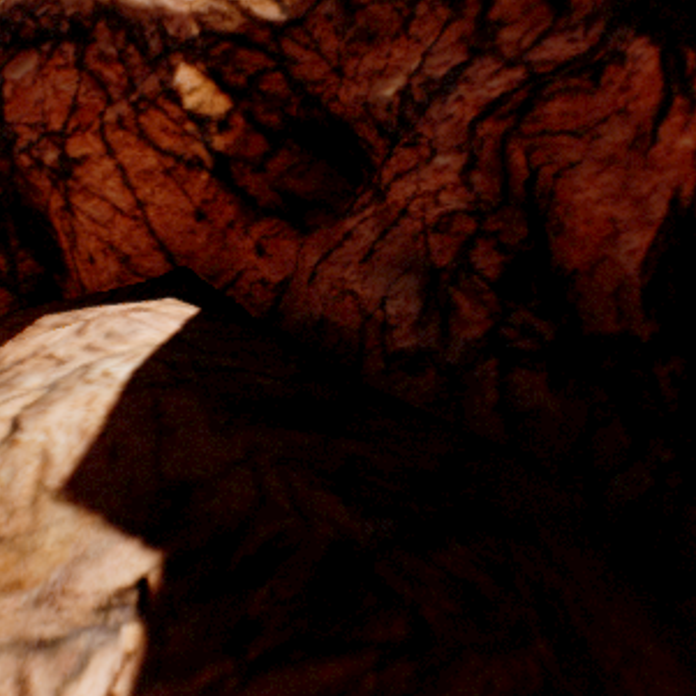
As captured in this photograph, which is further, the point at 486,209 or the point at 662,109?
the point at 486,209

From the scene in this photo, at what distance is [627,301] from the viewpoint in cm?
749

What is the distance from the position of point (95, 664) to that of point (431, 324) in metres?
4.82

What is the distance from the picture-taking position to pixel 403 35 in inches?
376

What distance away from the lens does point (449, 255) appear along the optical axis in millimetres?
8515

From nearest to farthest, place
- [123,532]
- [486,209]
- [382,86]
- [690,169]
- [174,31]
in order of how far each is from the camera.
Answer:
[123,532]
[690,169]
[486,209]
[382,86]
[174,31]

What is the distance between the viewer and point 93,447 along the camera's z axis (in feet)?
21.9

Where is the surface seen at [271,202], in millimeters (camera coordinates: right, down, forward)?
(-1103, -2166, 10737)

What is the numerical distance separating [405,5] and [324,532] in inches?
285

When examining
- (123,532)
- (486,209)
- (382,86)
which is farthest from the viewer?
(382,86)

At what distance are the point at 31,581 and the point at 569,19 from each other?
25.9 feet

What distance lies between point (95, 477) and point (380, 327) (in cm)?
375

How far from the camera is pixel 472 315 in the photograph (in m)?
8.27

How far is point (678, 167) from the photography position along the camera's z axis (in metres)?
6.87

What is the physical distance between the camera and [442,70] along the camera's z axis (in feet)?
29.9

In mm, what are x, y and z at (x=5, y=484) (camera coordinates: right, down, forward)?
(-2948, 1146, 6675)

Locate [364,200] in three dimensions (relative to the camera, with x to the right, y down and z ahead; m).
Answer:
(0.22, -1.94, 9.45)

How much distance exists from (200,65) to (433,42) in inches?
133

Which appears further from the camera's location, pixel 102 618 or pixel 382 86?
pixel 382 86

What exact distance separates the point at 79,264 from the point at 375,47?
5912 mm

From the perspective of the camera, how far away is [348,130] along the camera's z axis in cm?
1011

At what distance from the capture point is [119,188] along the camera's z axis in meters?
11.2
